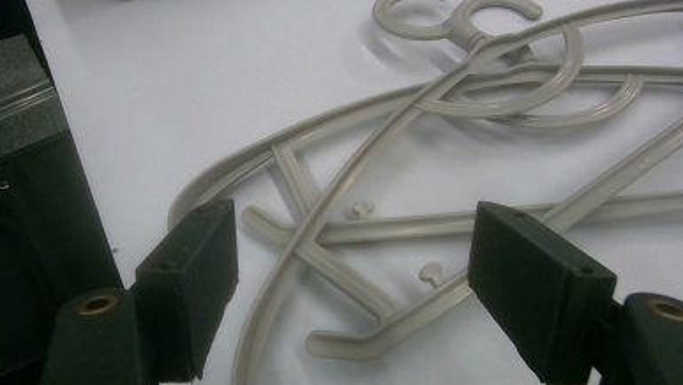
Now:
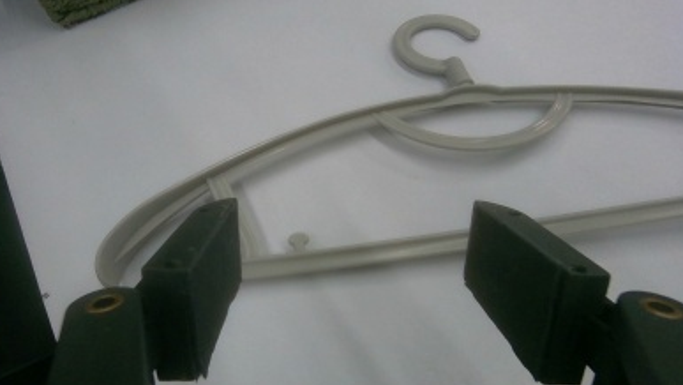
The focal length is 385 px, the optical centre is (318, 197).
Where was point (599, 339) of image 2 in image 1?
on the gripper
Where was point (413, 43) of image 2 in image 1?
[472, 21]
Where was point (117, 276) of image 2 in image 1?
hidden
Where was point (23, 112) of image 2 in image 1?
[88, 78]
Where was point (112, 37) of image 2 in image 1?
[170, 9]
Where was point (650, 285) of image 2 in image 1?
out of view
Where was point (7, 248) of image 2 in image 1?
[69, 209]
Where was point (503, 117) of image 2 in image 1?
[566, 97]
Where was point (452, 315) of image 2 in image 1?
hidden
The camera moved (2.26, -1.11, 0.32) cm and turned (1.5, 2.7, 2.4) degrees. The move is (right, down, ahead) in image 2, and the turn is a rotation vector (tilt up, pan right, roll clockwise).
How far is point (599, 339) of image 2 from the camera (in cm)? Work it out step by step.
In image 1: it moves with the camera, so can't triangulate
Depth ≈ 6.7 cm
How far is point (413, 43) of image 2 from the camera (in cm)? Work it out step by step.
In image 1: (472, 21)
Lens distortion: small
Corrected for the turn = (472, 21) rotated by (-1.5, -2.7, -2.4) degrees = (443, 30)
Shift in x = 443 - 413 = 30 px
Pixels from centre = 443 - 318 = 125 px
Depth = (focal length × move right - pixels from centre × move ahead) / shift = (385 × 2.26 - 125 × 0.32) / 30 = (870.1 - 40) / 30 = 830.1 / 30 = 27.7 cm
